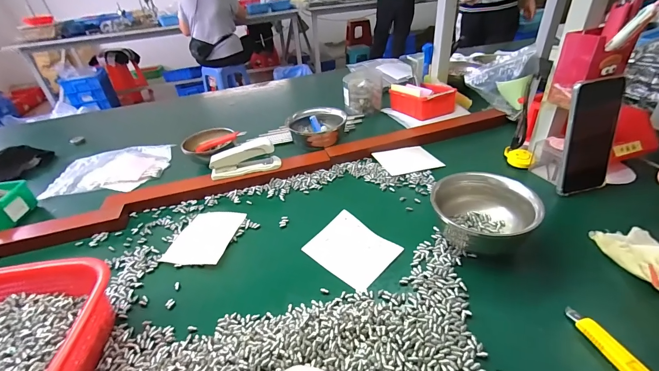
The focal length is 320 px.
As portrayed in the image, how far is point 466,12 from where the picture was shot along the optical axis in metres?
1.842

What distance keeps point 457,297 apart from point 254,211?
0.335m

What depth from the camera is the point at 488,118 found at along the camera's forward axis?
69.4cm

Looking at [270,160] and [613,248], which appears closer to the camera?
[613,248]

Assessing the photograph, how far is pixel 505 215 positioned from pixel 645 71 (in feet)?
1.765

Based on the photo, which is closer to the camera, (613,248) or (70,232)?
(613,248)

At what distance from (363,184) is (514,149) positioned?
0.926 ft

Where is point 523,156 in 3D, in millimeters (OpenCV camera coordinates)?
(339, -51, 556)

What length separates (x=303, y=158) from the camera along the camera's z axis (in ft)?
2.024

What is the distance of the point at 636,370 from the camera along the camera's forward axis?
0.911 ft

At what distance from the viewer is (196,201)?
56.8 cm

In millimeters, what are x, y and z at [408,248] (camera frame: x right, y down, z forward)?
(106, 85, 428)

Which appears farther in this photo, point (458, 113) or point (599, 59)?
point (458, 113)

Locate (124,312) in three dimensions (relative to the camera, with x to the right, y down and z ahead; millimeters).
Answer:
(-251, 155, 389)

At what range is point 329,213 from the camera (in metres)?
0.513

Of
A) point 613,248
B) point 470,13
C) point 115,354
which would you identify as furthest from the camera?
point 470,13

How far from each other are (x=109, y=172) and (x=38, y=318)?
0.412m

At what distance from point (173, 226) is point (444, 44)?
69.7cm

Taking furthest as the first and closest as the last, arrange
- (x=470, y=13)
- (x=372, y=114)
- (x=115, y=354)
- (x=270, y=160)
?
(x=470, y=13), (x=372, y=114), (x=270, y=160), (x=115, y=354)

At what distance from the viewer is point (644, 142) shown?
1.690 feet

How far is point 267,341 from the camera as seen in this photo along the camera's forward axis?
32.7 centimetres

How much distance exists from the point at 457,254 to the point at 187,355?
334mm

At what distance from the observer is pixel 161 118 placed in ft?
4.429
